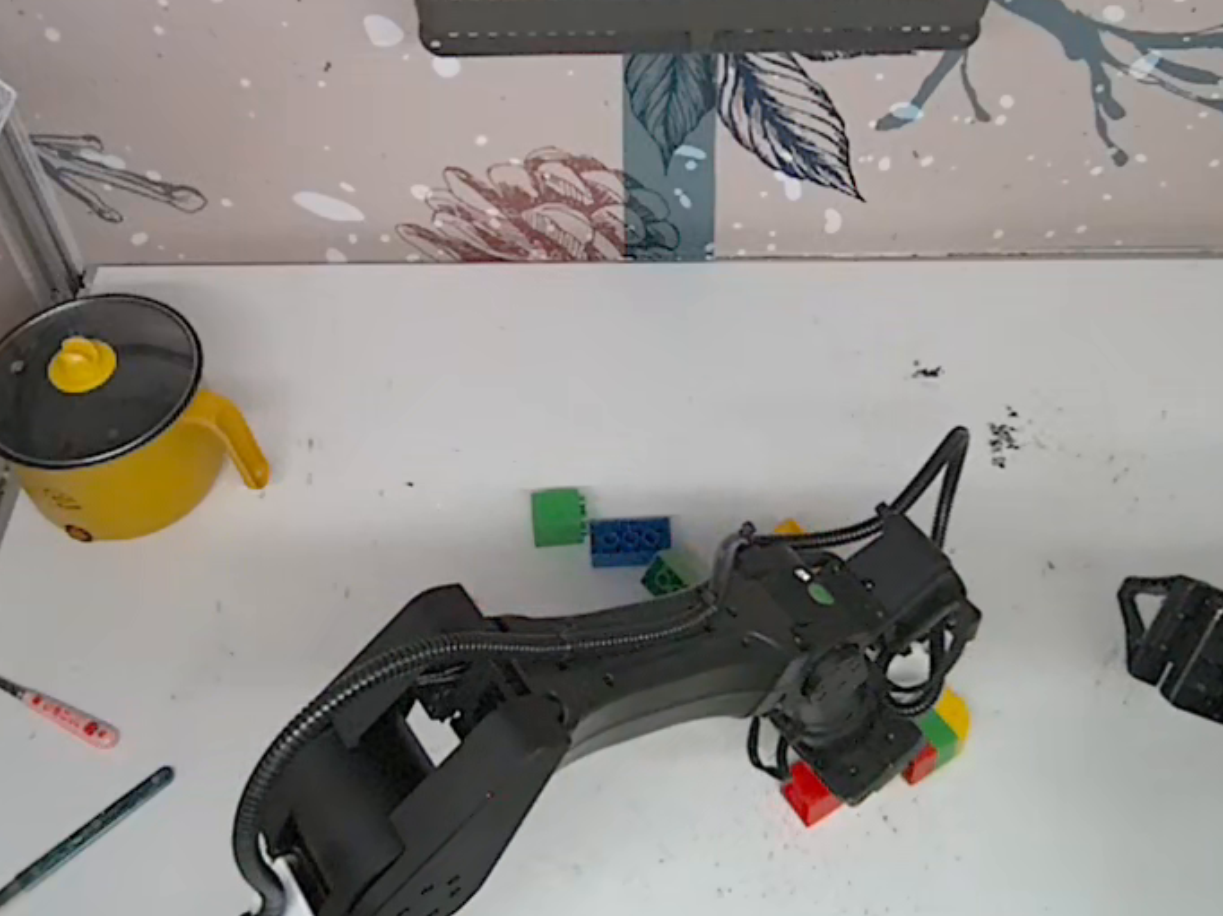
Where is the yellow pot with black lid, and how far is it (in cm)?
(99, 407), 100.8 cm
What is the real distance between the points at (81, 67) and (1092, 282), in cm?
93.5
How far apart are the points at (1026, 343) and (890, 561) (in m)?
0.506
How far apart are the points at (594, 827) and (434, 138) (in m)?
0.607
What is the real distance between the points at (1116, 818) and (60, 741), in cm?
74.3
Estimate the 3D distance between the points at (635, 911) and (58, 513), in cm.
53.1
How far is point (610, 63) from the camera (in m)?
1.118
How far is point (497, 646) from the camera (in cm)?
55.6
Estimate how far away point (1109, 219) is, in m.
1.239
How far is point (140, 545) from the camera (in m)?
1.051
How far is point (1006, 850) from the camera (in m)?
0.880
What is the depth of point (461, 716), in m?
0.573
